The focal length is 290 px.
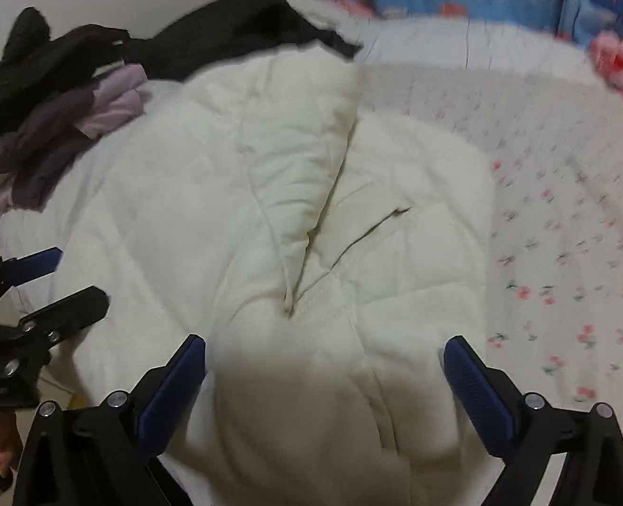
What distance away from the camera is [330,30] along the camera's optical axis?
0.54 meters

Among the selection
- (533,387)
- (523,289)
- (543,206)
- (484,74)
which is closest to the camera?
(533,387)

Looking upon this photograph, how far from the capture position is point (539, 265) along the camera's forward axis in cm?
17.1

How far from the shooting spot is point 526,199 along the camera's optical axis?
21.3 cm

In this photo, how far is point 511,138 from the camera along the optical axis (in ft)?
0.89

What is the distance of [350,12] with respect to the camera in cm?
74.0

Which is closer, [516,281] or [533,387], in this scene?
[533,387]

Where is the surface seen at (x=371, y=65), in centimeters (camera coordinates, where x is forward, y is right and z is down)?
(52.4, 12.4, -40.4)

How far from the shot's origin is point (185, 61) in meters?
0.48

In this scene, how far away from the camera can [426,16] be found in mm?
636

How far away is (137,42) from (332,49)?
0.49 metres

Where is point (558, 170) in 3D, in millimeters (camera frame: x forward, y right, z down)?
(225, 272, -93)

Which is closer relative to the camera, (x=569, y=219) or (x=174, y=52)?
(x=569, y=219)

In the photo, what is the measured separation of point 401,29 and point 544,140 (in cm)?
59.0

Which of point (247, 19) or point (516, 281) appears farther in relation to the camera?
point (247, 19)

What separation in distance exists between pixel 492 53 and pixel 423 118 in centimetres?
41.2

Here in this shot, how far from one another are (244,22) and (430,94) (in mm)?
456

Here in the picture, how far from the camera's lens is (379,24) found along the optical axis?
64.3cm

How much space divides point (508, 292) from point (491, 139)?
0.695 ft

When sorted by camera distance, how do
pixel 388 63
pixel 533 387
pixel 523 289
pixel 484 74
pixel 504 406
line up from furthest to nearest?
pixel 388 63 → pixel 484 74 → pixel 523 289 → pixel 533 387 → pixel 504 406

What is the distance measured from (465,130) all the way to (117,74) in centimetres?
57.4

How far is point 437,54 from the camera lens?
19.69 inches

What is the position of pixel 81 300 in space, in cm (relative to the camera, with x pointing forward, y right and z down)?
(10.7, -11.1, 2.2)
